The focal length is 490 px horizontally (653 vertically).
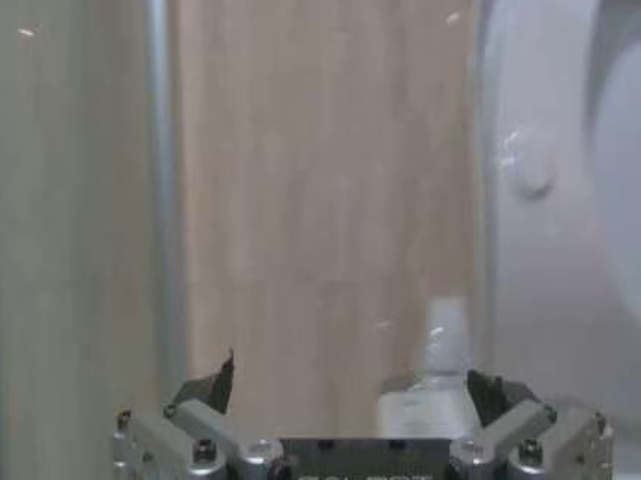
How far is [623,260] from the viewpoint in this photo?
0.474 m

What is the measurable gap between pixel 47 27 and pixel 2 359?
1.352ft

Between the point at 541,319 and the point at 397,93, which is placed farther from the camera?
the point at 397,93

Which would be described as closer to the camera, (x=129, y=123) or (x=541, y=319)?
(x=541, y=319)

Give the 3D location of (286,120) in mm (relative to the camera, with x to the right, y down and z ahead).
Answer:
(-51, -135, 727)

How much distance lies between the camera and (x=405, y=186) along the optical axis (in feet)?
2.339

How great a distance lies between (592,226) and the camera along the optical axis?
0.386 metres

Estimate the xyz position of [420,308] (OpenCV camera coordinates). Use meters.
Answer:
(0.145, 0.075, 0.705)

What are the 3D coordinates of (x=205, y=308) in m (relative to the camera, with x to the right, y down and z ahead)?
(-0.171, 0.077, 0.726)

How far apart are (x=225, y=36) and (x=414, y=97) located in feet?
0.964

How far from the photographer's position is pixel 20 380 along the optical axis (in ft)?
2.600

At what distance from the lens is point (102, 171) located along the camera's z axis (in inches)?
30.31

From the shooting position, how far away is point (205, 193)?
0.731 meters

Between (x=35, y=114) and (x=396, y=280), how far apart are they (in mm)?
611

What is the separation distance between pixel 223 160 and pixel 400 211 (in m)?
0.270

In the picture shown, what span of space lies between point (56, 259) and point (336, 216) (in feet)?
1.498

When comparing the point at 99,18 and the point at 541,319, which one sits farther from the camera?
the point at 99,18

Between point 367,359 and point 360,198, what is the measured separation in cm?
17.8

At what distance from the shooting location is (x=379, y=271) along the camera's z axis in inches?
27.98

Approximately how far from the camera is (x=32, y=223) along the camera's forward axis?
2.605ft

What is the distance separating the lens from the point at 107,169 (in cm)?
76.6
